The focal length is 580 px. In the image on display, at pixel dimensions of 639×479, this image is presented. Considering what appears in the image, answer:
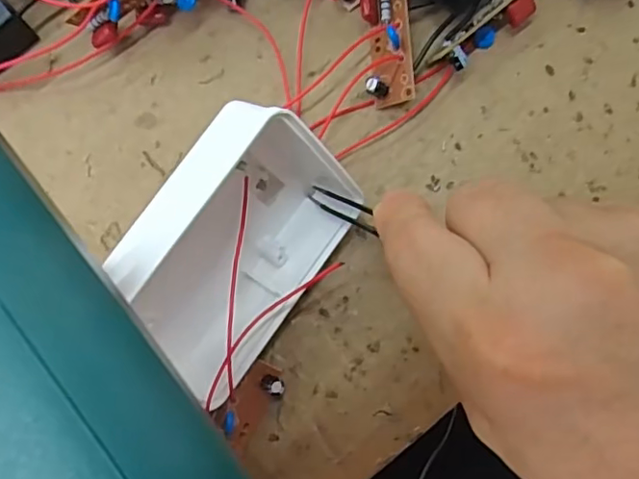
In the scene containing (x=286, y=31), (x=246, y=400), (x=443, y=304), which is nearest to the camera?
(x=443, y=304)

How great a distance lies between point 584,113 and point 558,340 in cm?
13.1

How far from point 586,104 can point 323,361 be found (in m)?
0.137

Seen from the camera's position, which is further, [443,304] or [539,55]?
[539,55]

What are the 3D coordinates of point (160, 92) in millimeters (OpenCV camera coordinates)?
(-60, -55, 225)

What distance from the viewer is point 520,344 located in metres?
0.116

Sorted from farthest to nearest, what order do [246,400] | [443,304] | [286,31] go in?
[286,31]
[246,400]
[443,304]

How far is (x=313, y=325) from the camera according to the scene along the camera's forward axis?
21.1 centimetres

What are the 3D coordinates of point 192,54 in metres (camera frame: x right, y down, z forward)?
(-0.048, -0.070, 0.226)

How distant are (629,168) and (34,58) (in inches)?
8.94

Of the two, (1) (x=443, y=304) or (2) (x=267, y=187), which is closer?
(1) (x=443, y=304)

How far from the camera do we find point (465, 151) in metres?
0.217

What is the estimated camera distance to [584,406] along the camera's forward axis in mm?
116

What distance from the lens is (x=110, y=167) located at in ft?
0.732

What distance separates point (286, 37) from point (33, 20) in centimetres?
9.6

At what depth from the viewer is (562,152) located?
21.4 cm

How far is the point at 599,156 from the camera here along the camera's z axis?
0.701ft

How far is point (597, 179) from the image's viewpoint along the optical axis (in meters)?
0.212

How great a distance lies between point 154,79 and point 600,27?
17.1 centimetres

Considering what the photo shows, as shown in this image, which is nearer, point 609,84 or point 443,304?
point 443,304

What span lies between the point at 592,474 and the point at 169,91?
188mm

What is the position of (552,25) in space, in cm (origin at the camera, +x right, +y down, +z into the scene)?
(8.9, -8.2, 22.1)

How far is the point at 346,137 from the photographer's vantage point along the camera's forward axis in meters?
0.218
